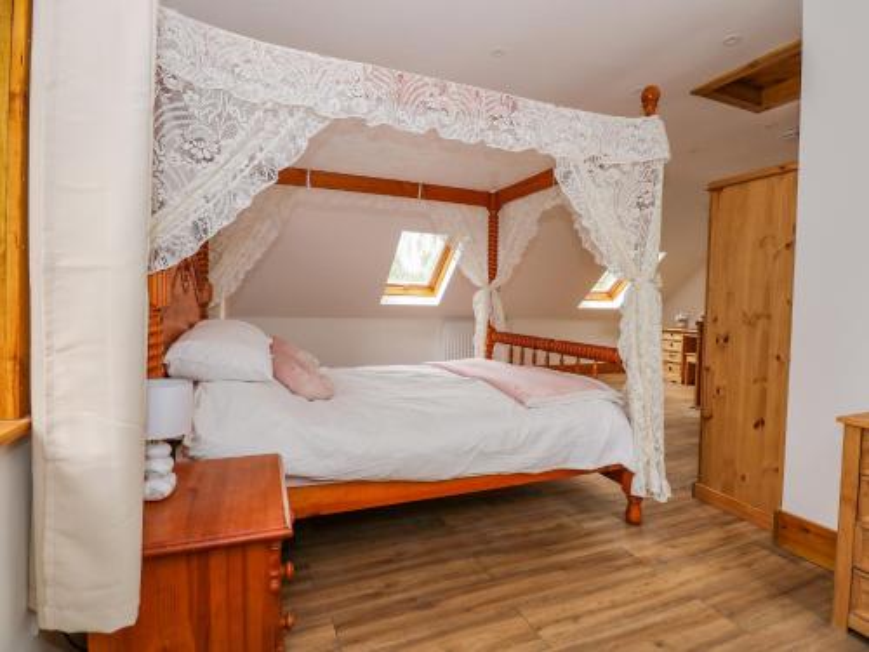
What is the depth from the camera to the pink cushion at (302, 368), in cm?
241.0
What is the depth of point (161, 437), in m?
1.431
